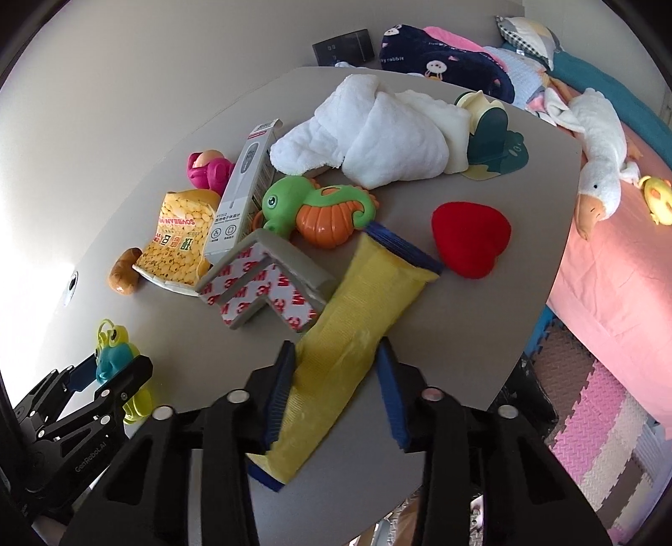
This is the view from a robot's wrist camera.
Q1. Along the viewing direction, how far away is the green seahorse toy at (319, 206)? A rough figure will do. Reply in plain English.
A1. From where the picture was taken, the green seahorse toy at (319, 206) is about 15 cm away.

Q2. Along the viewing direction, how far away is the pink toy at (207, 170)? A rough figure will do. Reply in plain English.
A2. From where the picture was taken, the pink toy at (207, 170) is about 20 cm away.

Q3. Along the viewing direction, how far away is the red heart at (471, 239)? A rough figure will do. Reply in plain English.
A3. From where the picture was taken, the red heart at (471, 239) is about 12 cm away.

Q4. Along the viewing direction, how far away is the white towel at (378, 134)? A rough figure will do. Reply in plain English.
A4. From where the picture was taken, the white towel at (378, 134) is about 13 cm away.

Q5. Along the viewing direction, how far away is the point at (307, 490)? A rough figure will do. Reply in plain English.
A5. From where the picture was taken, the point at (307, 490) is about 10 cm away.

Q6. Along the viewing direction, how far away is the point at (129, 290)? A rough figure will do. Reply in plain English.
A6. From where the picture was taken, the point at (129, 290) is about 18 cm away.

